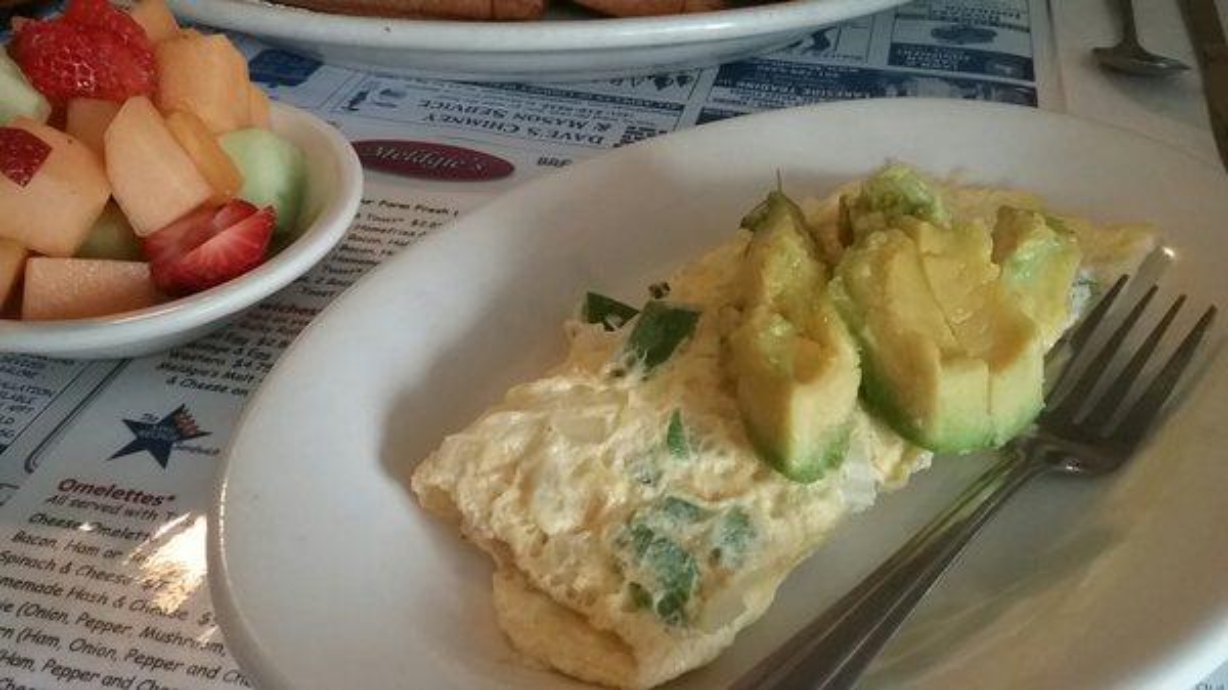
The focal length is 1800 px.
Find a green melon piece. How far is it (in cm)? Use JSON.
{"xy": [271, 175], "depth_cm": 52.3}
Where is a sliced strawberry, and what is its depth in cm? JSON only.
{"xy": [80, 62], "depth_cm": 51.4}
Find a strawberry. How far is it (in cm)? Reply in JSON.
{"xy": [209, 246], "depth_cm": 48.3}
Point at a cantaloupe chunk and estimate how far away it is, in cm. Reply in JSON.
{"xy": [150, 168], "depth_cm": 48.7}
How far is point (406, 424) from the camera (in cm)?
43.5
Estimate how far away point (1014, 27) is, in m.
0.655
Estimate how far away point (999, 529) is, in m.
0.407
